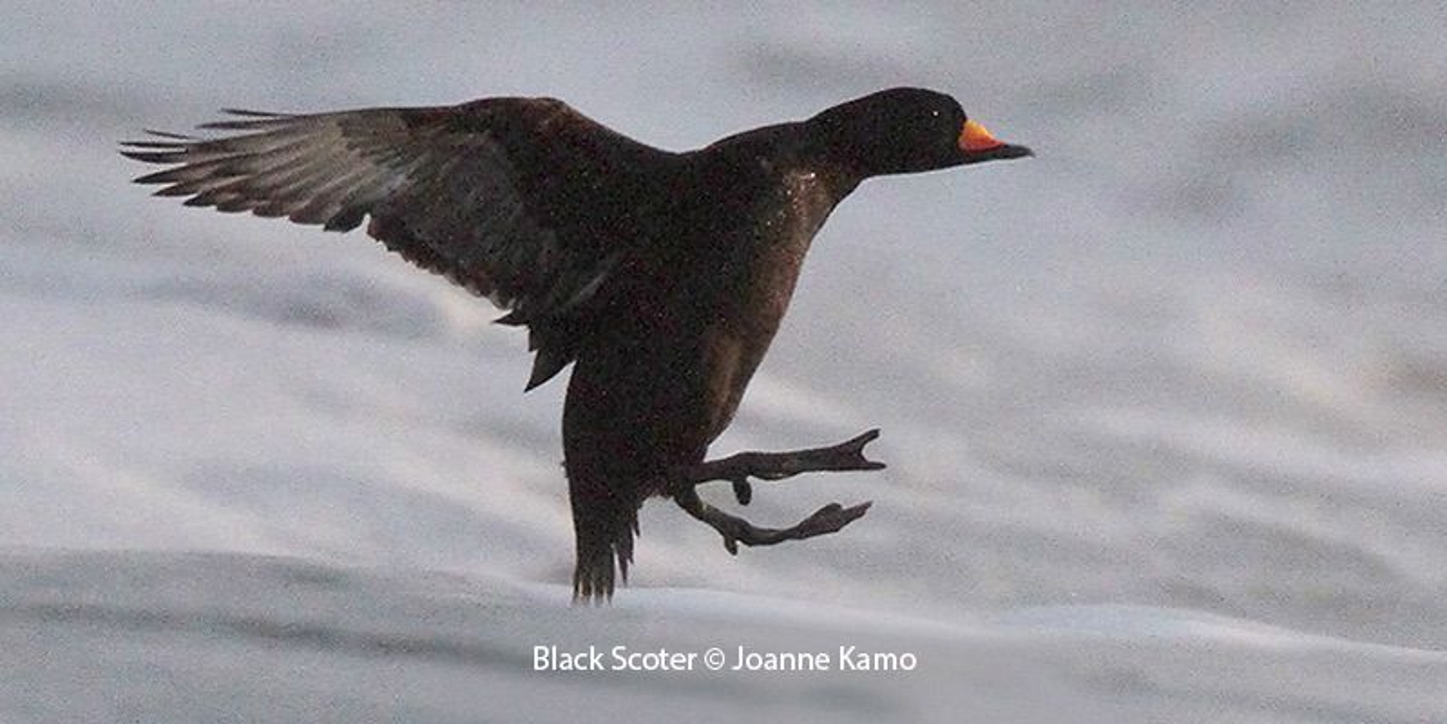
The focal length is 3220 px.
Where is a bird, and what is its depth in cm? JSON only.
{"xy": [585, 247], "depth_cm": 202.5}
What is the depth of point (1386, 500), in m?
2.21
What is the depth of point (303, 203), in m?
2.02
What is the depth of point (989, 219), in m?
2.15
